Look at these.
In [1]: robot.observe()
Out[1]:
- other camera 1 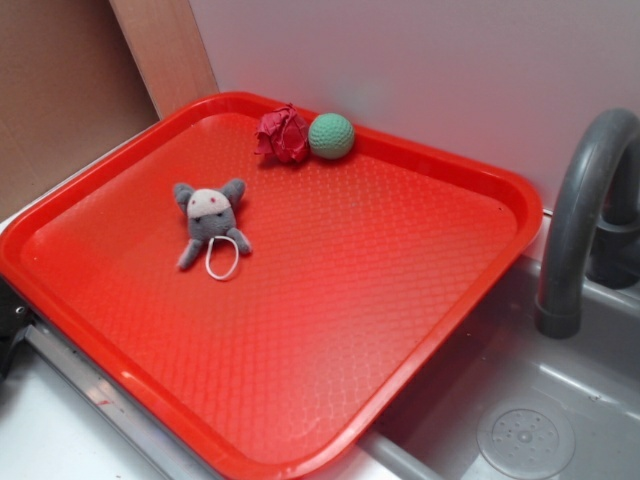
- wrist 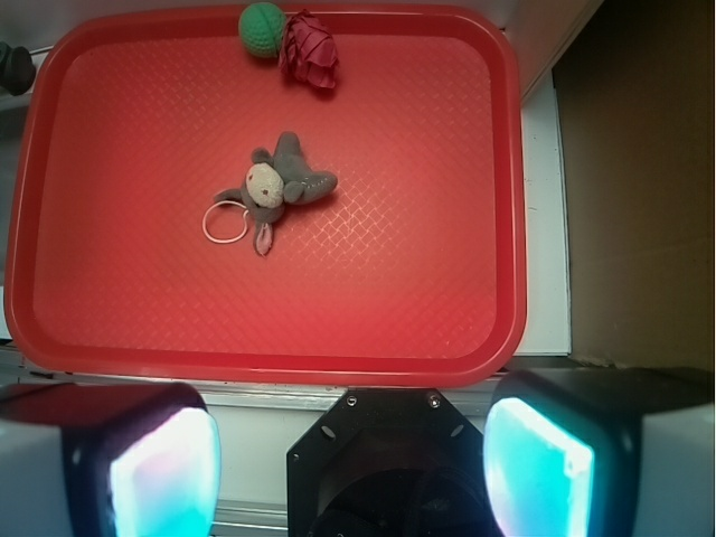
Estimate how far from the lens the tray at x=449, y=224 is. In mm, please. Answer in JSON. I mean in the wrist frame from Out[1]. {"result_mm": 289}
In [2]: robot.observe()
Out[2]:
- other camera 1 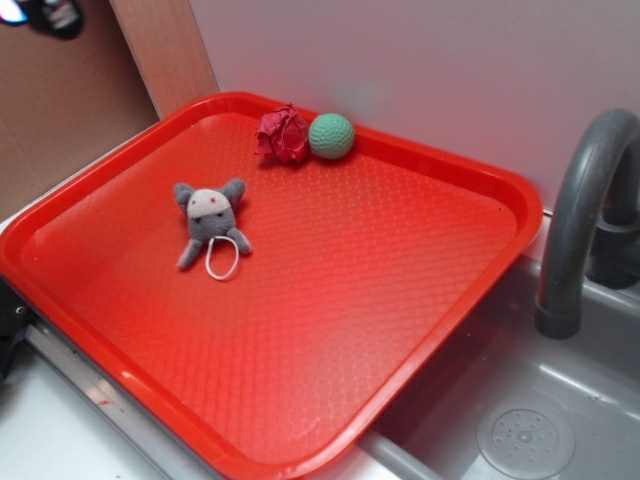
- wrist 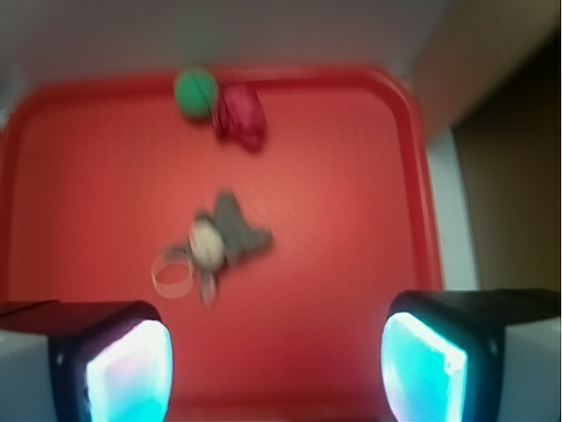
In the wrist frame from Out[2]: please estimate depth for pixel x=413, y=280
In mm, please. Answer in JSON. {"result_mm": 251}
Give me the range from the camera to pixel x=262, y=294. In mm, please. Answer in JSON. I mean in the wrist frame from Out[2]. {"result_mm": 248}
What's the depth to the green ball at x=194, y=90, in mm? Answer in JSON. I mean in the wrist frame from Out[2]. {"result_mm": 258}
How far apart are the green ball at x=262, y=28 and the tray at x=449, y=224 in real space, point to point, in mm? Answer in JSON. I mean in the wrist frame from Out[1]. {"result_mm": 214}
